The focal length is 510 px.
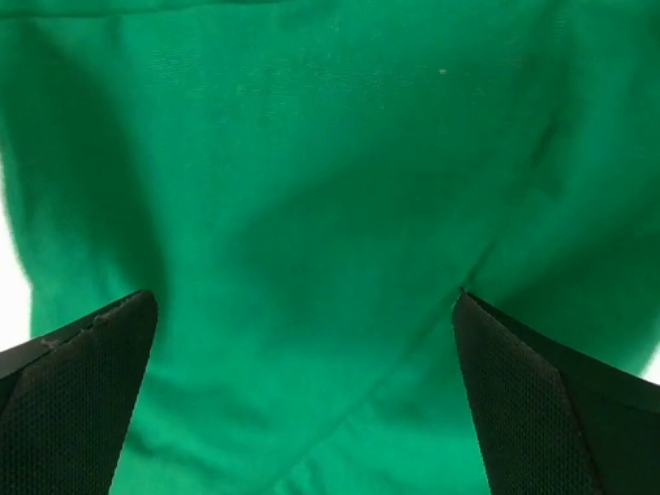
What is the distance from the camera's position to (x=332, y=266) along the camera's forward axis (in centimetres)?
15.1

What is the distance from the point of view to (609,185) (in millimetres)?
125

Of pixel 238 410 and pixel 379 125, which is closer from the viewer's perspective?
pixel 379 125

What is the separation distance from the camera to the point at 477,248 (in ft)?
0.462

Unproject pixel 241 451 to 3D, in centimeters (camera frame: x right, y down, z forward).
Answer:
(-3.2, 7.4, 18.7)

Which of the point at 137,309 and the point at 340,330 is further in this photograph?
the point at 340,330

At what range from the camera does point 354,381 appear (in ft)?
0.544

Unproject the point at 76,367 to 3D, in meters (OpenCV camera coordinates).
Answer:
(-0.052, 0.025, 0.103)

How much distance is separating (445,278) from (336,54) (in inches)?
2.67

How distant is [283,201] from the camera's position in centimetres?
14.8

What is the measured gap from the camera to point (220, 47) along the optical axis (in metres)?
0.138

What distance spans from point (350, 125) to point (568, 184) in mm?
57

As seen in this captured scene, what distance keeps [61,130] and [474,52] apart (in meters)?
0.125

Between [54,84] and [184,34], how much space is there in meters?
0.047

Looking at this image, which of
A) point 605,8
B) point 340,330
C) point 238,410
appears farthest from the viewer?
point 238,410

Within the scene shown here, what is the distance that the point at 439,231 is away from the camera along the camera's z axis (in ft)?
0.463

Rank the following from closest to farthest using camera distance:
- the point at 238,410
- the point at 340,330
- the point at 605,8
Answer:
the point at 605,8, the point at 340,330, the point at 238,410

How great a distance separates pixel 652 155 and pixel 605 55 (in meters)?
0.026

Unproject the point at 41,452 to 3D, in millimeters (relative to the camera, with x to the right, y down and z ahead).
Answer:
(-52, 37, 91)

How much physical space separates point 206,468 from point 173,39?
152mm

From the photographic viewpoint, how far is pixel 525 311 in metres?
0.143

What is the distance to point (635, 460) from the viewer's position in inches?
2.54

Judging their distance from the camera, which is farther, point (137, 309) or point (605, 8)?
point (137, 309)
